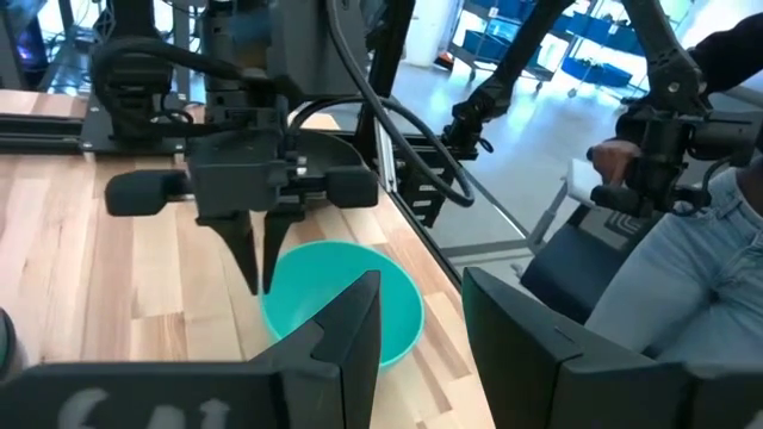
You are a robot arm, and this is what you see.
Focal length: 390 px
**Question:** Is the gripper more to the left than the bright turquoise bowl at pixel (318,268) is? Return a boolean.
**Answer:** false

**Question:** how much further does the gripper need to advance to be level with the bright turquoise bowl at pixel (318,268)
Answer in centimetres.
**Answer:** 26.3 centimetres forward.

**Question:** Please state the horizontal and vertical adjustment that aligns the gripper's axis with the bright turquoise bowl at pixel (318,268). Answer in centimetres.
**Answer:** 8.0 centimetres left, 13.0 centimetres down.

